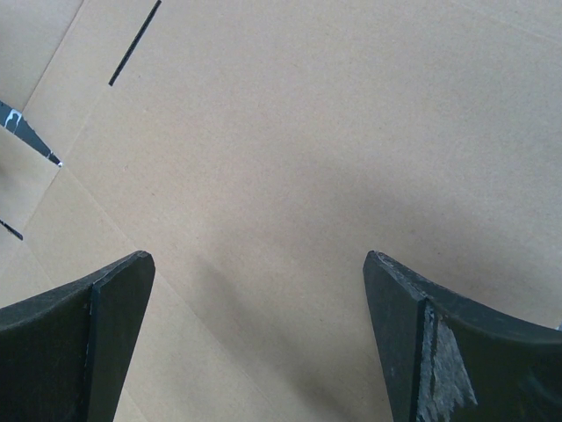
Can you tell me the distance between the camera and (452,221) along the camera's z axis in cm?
14.5

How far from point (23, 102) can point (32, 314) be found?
25.6cm

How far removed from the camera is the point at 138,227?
8.29 inches

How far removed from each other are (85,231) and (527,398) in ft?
0.758

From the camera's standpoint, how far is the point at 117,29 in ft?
0.791

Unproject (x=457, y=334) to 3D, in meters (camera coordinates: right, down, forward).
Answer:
(0.036, 0.025, 0.076)

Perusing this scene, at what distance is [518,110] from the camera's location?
0.141 meters

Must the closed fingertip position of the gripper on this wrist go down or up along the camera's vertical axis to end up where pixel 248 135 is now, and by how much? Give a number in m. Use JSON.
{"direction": "up", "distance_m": 0.056}

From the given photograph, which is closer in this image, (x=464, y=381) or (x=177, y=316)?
(x=464, y=381)

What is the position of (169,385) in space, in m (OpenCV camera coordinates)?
(-0.056, 0.087, 0.188)

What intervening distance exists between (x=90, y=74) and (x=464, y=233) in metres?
0.240

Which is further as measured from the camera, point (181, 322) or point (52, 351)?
point (181, 322)

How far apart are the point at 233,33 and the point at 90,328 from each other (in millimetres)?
163

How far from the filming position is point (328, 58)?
17.6cm

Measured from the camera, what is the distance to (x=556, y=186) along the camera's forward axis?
13.3 cm

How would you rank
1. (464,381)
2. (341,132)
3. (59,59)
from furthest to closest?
(59,59), (341,132), (464,381)

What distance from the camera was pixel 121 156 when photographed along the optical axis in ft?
0.733

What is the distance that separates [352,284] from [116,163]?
6.12 inches

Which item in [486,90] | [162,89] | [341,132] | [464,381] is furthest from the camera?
[162,89]

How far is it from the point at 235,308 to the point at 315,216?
0.057m

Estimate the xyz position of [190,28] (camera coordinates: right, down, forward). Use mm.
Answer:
(-51, -103, 215)

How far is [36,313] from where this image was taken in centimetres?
8.2

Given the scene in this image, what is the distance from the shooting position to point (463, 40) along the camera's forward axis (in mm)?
152

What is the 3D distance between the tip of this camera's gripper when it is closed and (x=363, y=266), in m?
0.044

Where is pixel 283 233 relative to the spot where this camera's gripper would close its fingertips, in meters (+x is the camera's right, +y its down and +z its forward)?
(0.011, -0.009, 0.024)

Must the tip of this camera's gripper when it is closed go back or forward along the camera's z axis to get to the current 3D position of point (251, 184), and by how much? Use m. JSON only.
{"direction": "forward", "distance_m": 0.035}

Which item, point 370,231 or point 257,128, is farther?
point 257,128
